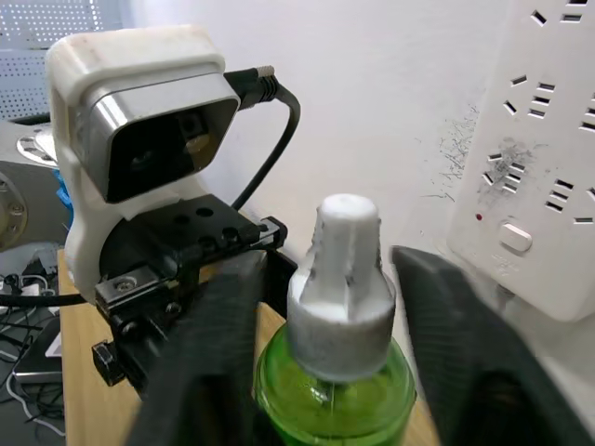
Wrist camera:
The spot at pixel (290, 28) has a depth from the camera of 38.2 centimeters.
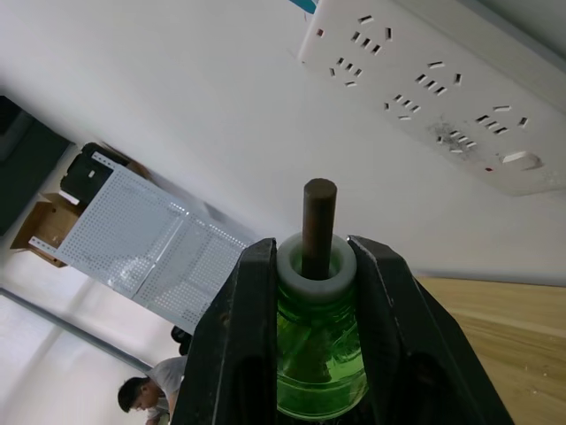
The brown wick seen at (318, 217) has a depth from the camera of 7.9 centimeters.
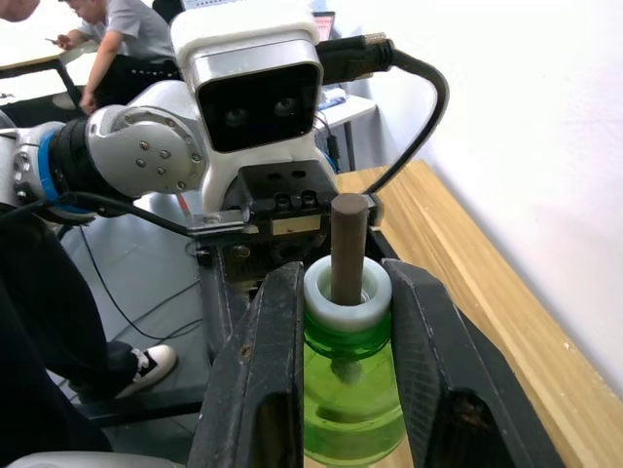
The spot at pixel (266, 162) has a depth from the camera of 15.0 centimeters.
